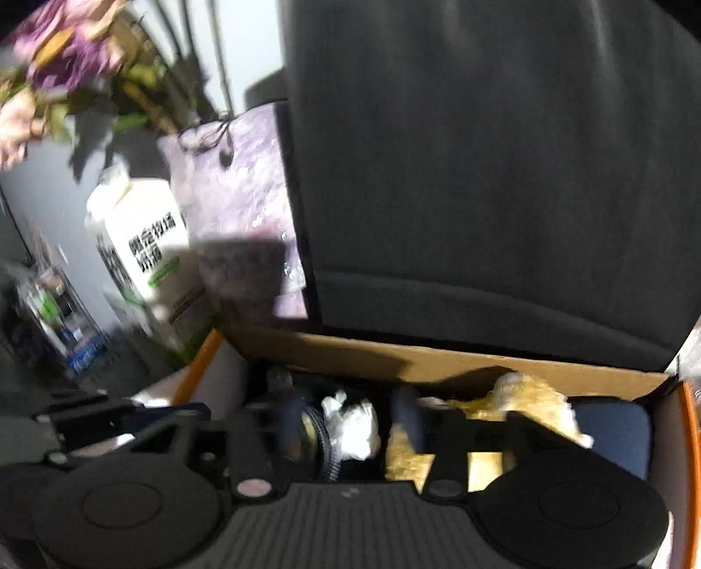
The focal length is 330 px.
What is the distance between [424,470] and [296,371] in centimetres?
11.3

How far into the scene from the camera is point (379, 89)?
0.427 feet

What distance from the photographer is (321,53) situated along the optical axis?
12.4cm

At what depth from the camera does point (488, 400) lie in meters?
0.145

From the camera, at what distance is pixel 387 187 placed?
163 millimetres

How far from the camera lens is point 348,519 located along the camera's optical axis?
0.154 ft

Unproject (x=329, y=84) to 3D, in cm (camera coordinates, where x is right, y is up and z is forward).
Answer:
(-1.1, 11.7, 13.5)

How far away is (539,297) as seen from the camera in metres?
0.159

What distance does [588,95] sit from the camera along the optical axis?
87 millimetres

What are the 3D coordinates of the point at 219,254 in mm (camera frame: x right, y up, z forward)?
(-98, 46, 225)

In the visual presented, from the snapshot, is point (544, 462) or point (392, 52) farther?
point (392, 52)

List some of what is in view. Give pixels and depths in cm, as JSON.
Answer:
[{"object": "crumpled white wrapper", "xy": [353, 423], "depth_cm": 17.6}]

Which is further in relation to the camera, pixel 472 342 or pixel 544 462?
pixel 472 342

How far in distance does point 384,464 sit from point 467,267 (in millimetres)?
120

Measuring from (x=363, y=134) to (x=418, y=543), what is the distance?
0.167 meters

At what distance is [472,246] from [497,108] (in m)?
0.074

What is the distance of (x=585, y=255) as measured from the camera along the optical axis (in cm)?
13.1

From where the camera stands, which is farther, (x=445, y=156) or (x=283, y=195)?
(x=283, y=195)
